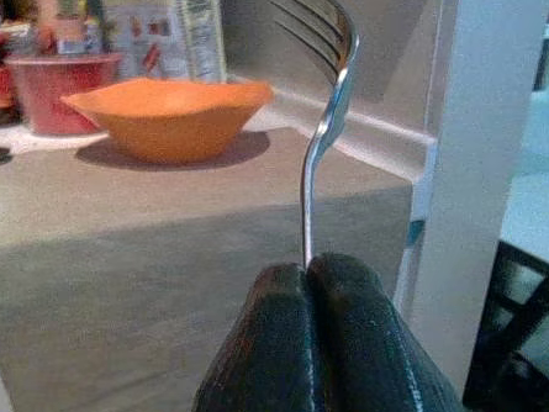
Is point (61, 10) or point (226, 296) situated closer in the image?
point (226, 296)

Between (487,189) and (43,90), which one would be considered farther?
(43,90)

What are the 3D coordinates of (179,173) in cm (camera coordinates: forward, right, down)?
(44.5, -8.5, -2.9)

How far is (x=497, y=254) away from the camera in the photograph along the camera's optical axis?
1.689 feet

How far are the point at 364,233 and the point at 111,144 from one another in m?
0.292

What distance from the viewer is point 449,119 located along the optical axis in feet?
1.339

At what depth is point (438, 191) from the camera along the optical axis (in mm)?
435

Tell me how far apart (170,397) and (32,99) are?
1.212ft

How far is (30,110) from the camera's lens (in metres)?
0.571

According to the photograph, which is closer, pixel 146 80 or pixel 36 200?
pixel 36 200

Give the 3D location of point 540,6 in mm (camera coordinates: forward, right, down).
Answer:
(399, 209, -157)

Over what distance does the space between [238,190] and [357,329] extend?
1.120 ft

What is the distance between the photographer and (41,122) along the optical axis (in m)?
0.572

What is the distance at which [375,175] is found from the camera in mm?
441

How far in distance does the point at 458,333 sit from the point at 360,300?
49.8cm

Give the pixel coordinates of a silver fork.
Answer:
(334,111)

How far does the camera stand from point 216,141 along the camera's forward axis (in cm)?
45.8

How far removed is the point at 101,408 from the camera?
0.387 metres
